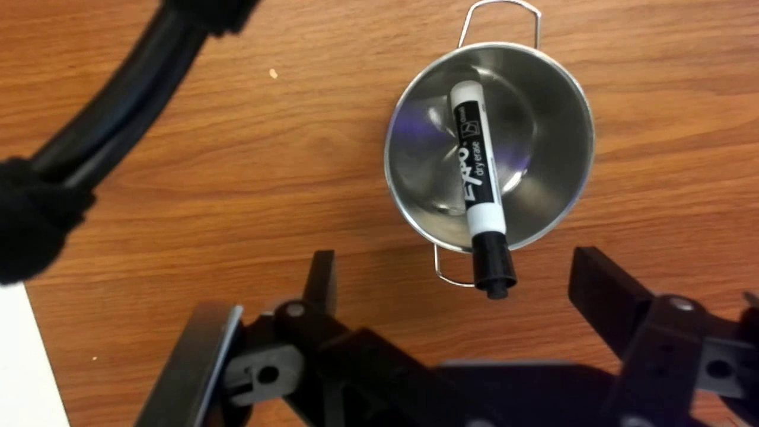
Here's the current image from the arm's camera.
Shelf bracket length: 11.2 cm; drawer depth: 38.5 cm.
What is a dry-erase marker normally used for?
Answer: It is used for writing on whiteboards.
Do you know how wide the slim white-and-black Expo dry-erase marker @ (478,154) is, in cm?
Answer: 1.9 cm
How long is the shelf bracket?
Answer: 11.2 cm
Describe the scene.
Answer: A shiny metal pot with two wire handles sits on a wood-grain surface, with a white and black marker resting in it and poking out over the rim. Dark gripper parts show along the bottom edge, and a blurry black cable or tube crosses the upper left. A bit of something white is visible at the lower left.
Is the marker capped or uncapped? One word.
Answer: Capped
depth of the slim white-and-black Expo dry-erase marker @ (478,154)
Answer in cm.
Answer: 22.7 cm
